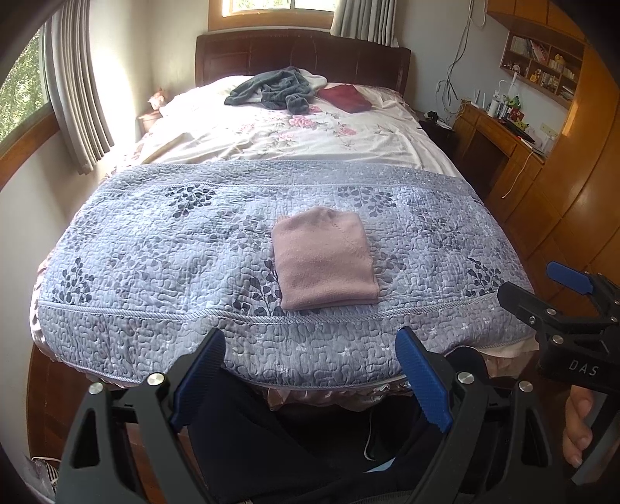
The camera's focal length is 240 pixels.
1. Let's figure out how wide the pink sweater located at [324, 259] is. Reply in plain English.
The width of the pink sweater located at [324, 259] is 21.9 cm.
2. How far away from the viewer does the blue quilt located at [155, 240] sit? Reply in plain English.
The blue quilt located at [155, 240] lies at roughly 54.3 cm from the camera.
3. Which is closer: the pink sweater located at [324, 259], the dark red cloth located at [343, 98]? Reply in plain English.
Between the dark red cloth located at [343, 98] and the pink sweater located at [324, 259], the nearer to the camera turns out to be the pink sweater.
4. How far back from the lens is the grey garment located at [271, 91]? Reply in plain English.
The distance between the camera and the grey garment located at [271, 91] comes out to 115.8 cm.
